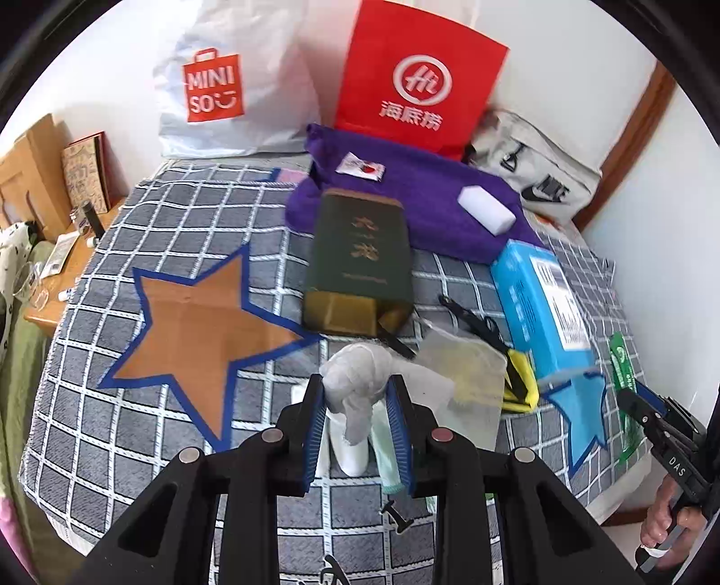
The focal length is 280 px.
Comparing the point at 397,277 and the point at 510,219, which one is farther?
the point at 510,219

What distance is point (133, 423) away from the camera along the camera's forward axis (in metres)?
0.15

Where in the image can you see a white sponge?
(486, 209)

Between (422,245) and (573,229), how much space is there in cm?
53.9

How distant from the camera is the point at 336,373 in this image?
0.384ft

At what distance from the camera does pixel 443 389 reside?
0.477 feet

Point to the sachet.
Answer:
(623,360)

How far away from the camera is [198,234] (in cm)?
25.5

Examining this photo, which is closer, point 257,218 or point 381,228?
point 381,228

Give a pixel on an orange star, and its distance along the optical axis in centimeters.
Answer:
(197,333), 20.3 centimeters

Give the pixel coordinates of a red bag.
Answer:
(418, 76)

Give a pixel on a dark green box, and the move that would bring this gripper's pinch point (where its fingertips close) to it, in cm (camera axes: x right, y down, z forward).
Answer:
[360, 266], offset (0.3, -6.8, 6.4)

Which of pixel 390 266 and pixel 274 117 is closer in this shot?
pixel 390 266

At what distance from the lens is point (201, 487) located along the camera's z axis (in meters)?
0.05

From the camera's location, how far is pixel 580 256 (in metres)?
0.44

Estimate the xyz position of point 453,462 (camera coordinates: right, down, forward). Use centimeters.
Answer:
(2.6, 3.9, 6.2)

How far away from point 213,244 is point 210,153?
18.8 centimetres

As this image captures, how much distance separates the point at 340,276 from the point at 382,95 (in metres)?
0.33

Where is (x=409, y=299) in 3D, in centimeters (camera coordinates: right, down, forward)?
(3.7, -1.0, 19.1)

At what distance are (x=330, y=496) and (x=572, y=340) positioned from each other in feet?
0.87

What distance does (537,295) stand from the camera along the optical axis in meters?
0.24

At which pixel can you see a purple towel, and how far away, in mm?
(418, 202), 354 mm

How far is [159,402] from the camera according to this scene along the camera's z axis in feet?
0.55
